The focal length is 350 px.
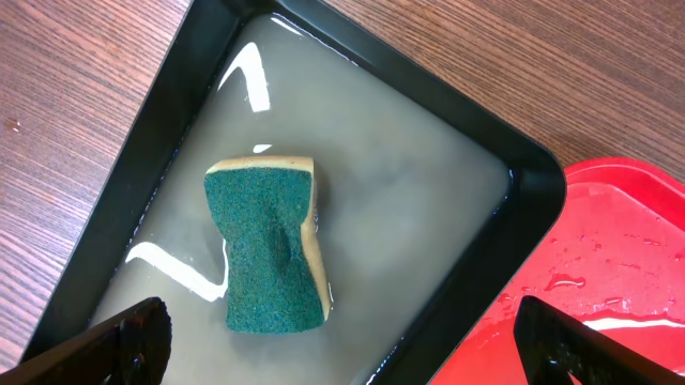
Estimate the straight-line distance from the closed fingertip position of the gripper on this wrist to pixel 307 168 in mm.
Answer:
94

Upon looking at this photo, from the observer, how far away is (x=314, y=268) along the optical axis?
0.178 metres

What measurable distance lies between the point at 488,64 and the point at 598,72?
0.060 meters

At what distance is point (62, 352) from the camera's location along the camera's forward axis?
6.5 centimetres

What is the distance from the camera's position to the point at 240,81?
19.3 cm

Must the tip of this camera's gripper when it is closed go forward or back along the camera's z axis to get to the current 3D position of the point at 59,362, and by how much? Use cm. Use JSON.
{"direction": "back", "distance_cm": 3.4}

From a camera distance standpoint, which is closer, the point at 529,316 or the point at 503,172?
the point at 529,316

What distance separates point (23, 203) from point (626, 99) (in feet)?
1.175

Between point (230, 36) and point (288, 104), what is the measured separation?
47 mm

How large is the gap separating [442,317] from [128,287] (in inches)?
7.62

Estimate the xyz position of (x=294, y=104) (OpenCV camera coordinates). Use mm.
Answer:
(-27, -50, 194)

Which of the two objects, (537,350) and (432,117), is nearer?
(537,350)

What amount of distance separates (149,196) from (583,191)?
25.2 centimetres

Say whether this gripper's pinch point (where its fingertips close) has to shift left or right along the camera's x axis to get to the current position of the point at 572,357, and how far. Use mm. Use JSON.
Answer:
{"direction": "right", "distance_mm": 49}

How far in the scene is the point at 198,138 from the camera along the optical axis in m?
0.199

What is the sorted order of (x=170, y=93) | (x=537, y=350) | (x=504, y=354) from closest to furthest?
(x=537, y=350)
(x=170, y=93)
(x=504, y=354)

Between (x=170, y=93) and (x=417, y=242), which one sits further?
(x=417, y=242)

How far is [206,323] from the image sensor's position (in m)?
0.220

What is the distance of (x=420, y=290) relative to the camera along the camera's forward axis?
0.210 metres

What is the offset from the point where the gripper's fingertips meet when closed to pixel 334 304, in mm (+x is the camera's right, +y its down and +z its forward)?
(-5, 34, 119)

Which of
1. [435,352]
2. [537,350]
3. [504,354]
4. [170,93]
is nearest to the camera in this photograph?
[537,350]

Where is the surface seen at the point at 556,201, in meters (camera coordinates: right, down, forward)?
(0.100, 0.004, 0.162)

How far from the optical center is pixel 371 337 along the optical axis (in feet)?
0.711

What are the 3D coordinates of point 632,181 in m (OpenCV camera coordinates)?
(0.157, -0.007, 0.187)

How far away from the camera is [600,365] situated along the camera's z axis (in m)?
0.065

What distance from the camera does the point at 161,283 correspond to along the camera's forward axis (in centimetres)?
21.6

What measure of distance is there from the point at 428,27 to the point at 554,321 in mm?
162
